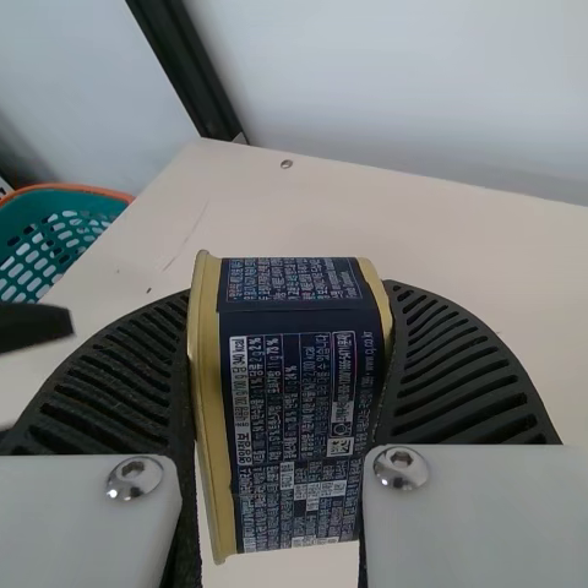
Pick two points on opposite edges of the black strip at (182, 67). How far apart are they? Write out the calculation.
True span: about 5.3 cm
Edge pixels: (168, 76), (207, 54)
Span in the image = sqrt((207 - 168)^2 + (76 - 54)^2) = 45 px
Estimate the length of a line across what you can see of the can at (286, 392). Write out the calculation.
True span: about 7.5 cm
Edge pixels: (280, 548), (292, 258)
Span in the image = sqrt((292 - 280)^2 + (548 - 258)^2) = 290 px
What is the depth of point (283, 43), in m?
0.499
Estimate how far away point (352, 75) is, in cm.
48.5
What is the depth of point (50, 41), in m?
0.694
